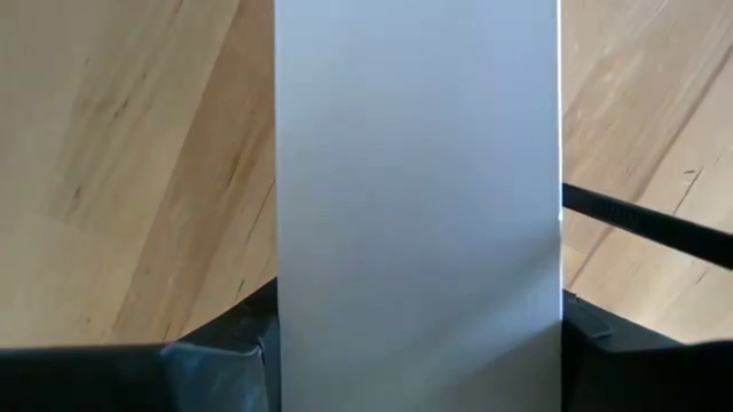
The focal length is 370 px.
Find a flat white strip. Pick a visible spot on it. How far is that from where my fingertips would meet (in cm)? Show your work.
Where the fingertips would meet: at (403, 270), depth ≈ 10.9 cm
Flat white strip: at (418, 206), depth ≈ 7.2 cm
Ahead = object depth − fingertip depth = 7.2 − 10.9 = -3.7 cm
Right of the fingertips ≈ -0.1 cm
Down from the fingertips ≈ -1.9 cm
Total distance = √(ahead² + right² + down²) = √((-3.7)² + (-0.1)² + (-1.9)²) = 4.2 cm
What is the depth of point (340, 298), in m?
0.072
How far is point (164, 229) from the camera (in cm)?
15.5
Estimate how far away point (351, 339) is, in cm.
7.2
